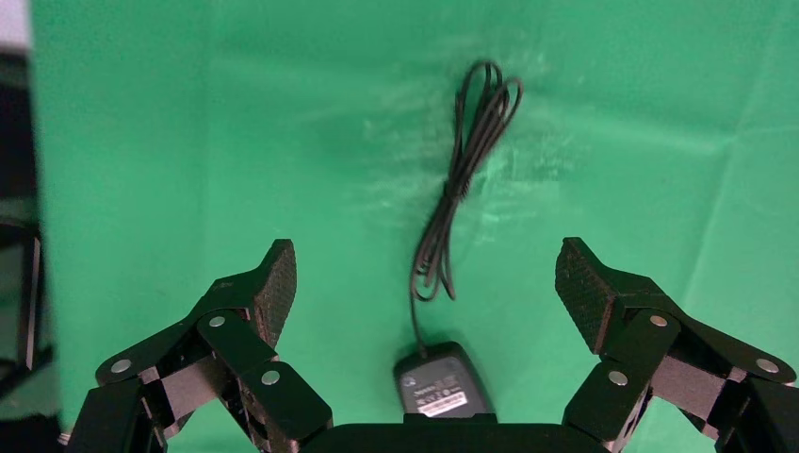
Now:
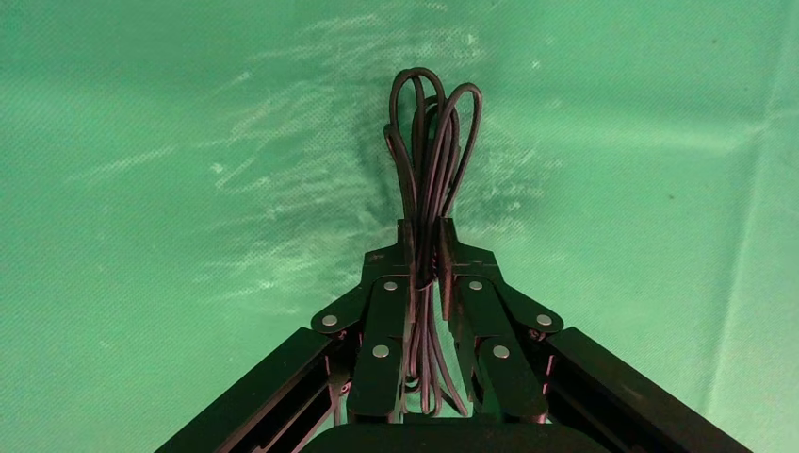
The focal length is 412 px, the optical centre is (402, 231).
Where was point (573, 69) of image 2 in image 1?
[605, 85]
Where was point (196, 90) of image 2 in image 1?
[364, 73]
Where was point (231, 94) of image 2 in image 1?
[385, 78]
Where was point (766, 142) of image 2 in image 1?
[736, 149]
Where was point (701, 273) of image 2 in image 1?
[679, 237]
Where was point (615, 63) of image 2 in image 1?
[635, 84]
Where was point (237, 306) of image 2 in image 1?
[366, 216]
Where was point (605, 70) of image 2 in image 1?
[627, 88]
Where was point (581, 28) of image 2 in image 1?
[615, 58]
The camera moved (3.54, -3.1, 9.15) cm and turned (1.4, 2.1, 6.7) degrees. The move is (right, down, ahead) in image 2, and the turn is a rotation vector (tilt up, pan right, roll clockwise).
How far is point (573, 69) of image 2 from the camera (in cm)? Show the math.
Match in image 1: (605, 85)
Lens distortion: small
With the camera's turn undone = (605, 85) rotated by (-1.4, -2.1, -6.7) degrees = (568, 77)
Parallax in y = 77 - 69 = 8 px, too small to triangulate
Depth by eye ≈ 17.3 cm
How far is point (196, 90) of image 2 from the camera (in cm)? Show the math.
Match in image 1: (364, 73)
Lens distortion: small
With the camera's turn undone = (364, 73) rotated by (-1.4, -2.1, -6.7) degrees = (332, 90)
Parallax in x = 332 - 196 = 136 px
Pixels from centre = 332 - 402 = -70 px
Depth = (focal length · move right - pixels from centre · move ahead) / parallax = (412 · 3.54 - (-70) · 9.15) / 136 = (1458.48 - (-640.5)) / 136 = 2098.98 / 136 = 15.4 cm
